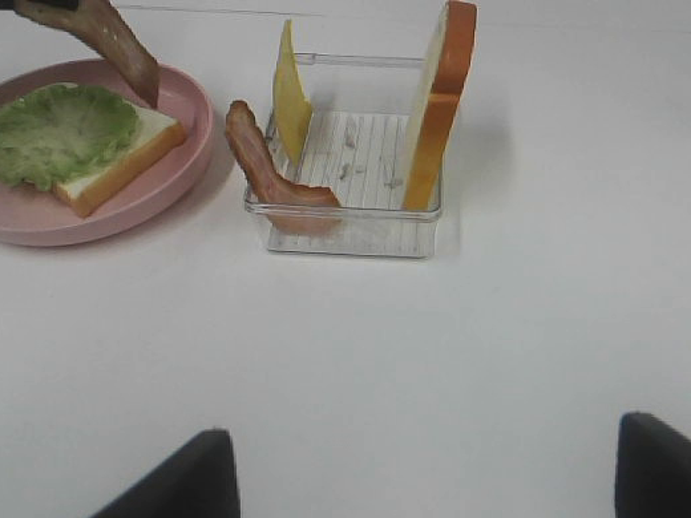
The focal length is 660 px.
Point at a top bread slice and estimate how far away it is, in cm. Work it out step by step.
Pixel: (161, 132)
Endpoints: (74, 209), (165, 114)
Apparent size = sqrt((165 - 74)**2 + (209 - 114)**2) = 132 px
True size ~ 10.6 cm
Depth = focal length * true size / apparent size = 660 * 10.6 / 132 = 53.0 cm
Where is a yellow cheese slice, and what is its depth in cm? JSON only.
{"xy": [291, 106], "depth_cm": 53.2}
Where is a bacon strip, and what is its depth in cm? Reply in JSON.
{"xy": [93, 23], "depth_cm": 43.1}
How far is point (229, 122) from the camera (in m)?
0.43
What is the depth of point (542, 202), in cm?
51.6
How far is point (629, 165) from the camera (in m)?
0.55
